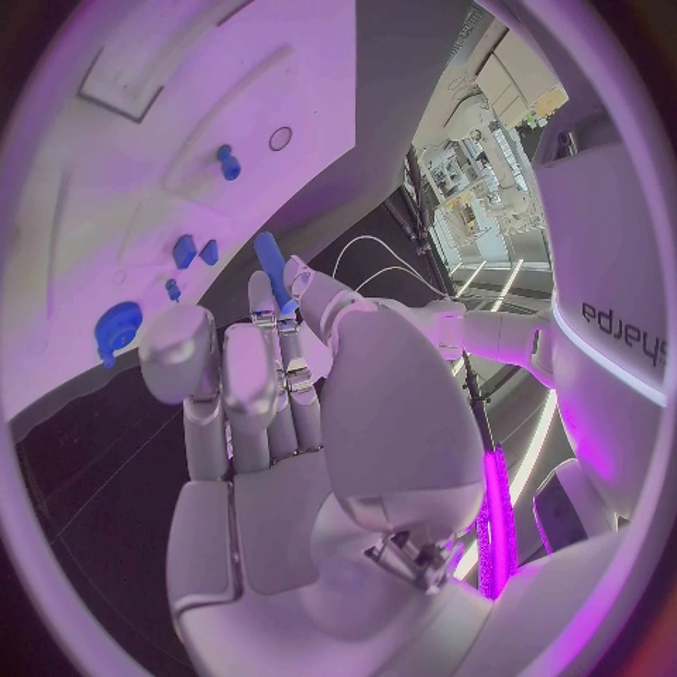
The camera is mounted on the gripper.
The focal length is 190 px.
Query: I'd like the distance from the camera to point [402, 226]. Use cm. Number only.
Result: 62
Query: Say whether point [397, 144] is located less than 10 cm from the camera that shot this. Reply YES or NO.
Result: NO.
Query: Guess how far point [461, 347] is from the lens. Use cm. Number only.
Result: 38
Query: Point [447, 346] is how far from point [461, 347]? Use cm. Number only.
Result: 4
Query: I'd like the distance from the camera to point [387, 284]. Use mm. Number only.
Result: 657
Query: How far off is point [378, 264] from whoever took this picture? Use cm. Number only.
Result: 65
